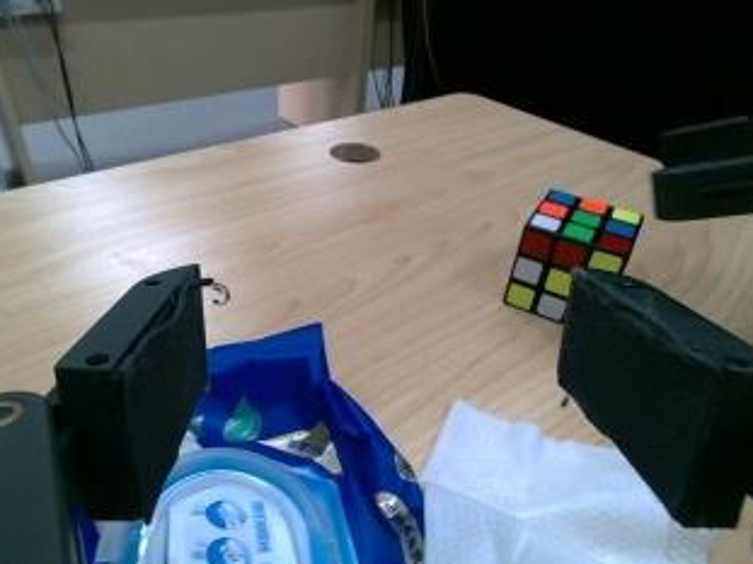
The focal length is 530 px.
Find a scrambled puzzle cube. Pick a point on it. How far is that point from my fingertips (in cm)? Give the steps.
Where the fingertips would meet: pixel (378, 320), depth ≈ 11.2 cm
Scrambled puzzle cube: pixel (579, 231), depth ≈ 28.7 cm
Ahead = object depth − fingertip depth = 28.7 − 11.2 = 17.5 cm
Right of the fingertips ≈ 12.7 cm
Down from the fingertips ≈ -3.9 cm
Total distance = √(ahead² + right² + down²) = √(17.5² + 12.7² + (-3.9)²) = 22.0 cm
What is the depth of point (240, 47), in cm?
164.5
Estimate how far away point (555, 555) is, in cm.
18.3
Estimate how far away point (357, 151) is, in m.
0.510
